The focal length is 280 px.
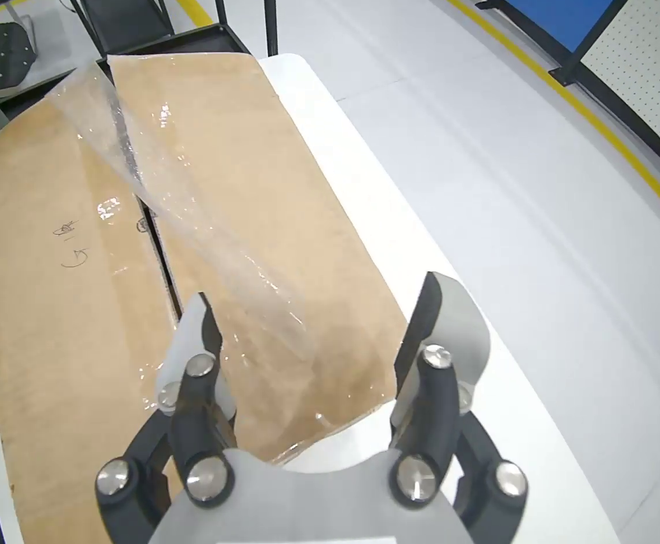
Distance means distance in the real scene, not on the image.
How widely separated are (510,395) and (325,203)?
12.18 inches

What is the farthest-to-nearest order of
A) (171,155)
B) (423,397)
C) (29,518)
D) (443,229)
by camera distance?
(443,229) → (171,155) → (29,518) → (423,397)

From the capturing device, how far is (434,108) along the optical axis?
1330mm

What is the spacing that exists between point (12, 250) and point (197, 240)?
117 millimetres

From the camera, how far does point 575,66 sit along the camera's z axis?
4.962ft

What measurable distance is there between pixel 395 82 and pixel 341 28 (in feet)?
1.56

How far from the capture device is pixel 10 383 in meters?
0.14

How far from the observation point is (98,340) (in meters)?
0.15

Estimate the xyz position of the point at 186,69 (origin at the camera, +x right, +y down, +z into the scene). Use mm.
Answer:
(-126, -175, 232)

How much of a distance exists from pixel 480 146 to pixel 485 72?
569 mm

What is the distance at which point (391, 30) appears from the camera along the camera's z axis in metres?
1.51

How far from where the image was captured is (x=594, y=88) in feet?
4.90

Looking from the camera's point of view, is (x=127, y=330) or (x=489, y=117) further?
(x=489, y=117)

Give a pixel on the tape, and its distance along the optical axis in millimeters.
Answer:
[194,225], 182 millimeters

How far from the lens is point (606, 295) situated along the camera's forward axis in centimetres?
109.3

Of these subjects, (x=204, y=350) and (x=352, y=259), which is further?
(x=352, y=259)

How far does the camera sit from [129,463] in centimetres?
6.8

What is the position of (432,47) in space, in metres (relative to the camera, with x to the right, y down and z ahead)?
(0.565, -1.242, 1.503)
